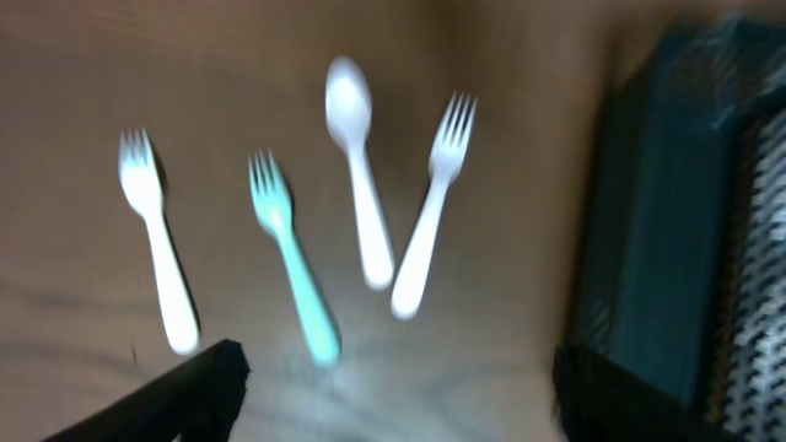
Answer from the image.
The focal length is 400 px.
Question: Which side of the white fork at (x=451, y=140) do I put my fingers on to slide it closer to the gripper, right or left, in the camera view? Format: JSON
Answer: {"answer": "right"}

Question: Which side of the teal fork at (x=268, y=186) is its far side from the gripper, right or left, as the camera sees it? Format: JSON
Answer: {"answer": "left"}

Question: If the white fork at (x=451, y=140) and the teal fork at (x=268, y=186) were both pushed leftward across the camera's view, which of the white fork at (x=451, y=140) or the teal fork at (x=268, y=186) would be in the lead? Format: JSON
Answer: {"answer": "the teal fork"}

Question: If you swept your eyes down from the top edge of the picture, which of the teal fork at (x=268, y=186) or the white handle at (x=413, y=271) would you come to first? Format: JSON
Answer: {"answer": "the teal fork"}

Question: Sweeping upward from the bottom border of the picture, would the white spoon at (x=348, y=96) be reached after the teal fork at (x=268, y=186)? Format: JSON
Answer: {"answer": "yes"}

Question: A scanner reads this picture one horizontal line at a time, beginning with the top line. Which of the white handle at (x=413, y=271) or the white fork at (x=451, y=140) does it reach first? Format: JSON
Answer: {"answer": "the white fork"}

